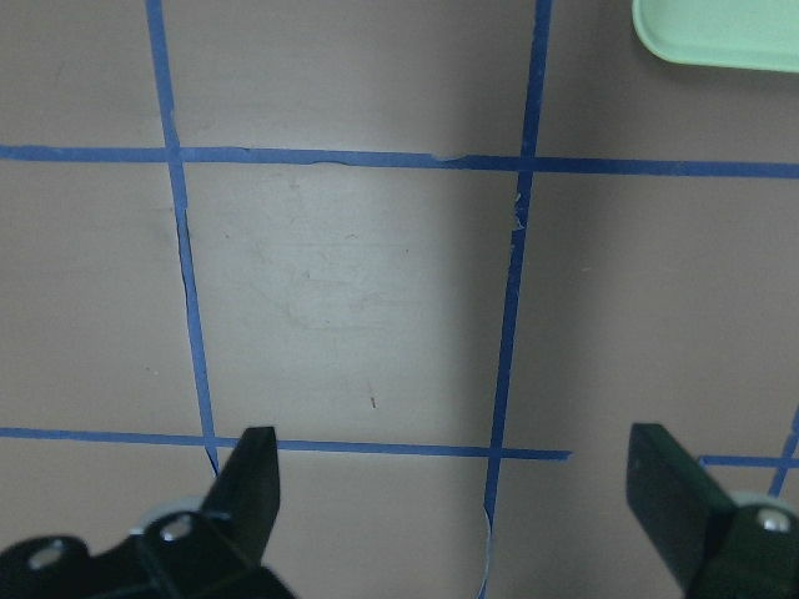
From where the picture was taken, the tray located at (718, 33) is about 35.9 cm away.
In the gripper's frame, the tray located at (718, 33) sits relative to its pointing line, up or down, at 15.7 cm up.
